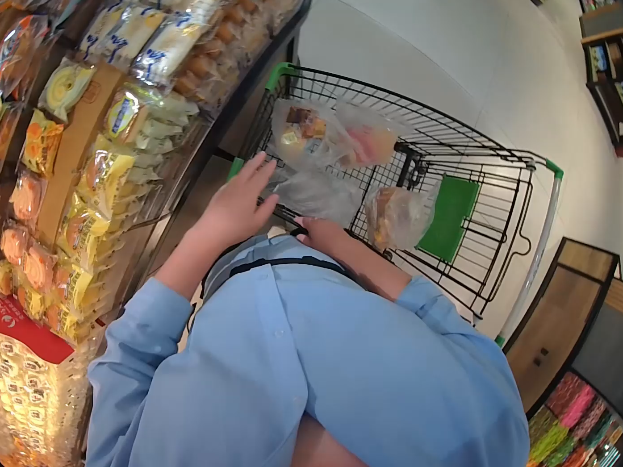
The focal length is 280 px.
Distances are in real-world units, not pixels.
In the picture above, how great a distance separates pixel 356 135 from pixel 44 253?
863mm

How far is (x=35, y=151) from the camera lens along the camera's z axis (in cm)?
27.3

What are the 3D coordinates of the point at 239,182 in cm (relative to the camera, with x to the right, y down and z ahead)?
(-11.0, -8.0, 41.1)

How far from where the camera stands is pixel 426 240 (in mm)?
835

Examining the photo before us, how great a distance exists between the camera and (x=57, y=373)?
1.222 feet

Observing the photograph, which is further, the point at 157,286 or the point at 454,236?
the point at 454,236

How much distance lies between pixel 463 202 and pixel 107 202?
89.9 centimetres

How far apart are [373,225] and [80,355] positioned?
0.971 meters

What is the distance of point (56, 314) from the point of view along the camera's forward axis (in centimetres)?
36.3

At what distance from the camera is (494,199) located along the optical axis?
2.198 feet

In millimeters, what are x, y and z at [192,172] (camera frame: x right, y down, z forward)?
(-304, -161, 656)

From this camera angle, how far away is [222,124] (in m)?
0.654

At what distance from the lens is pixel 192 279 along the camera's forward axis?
353 mm

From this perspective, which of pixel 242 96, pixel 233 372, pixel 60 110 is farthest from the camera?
pixel 242 96

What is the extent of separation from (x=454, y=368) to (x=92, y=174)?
559 millimetres

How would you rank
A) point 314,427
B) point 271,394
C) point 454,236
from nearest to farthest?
point 314,427 → point 271,394 → point 454,236

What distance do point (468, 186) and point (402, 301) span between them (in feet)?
1.779

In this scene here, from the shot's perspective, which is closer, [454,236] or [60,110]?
[60,110]

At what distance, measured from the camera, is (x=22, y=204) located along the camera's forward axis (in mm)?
296

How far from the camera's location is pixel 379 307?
30.3cm

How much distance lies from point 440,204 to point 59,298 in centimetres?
105.2

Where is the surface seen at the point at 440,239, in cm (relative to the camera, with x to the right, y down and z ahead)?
(41.1, 2.0, 80.2)

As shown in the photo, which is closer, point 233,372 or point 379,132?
point 233,372
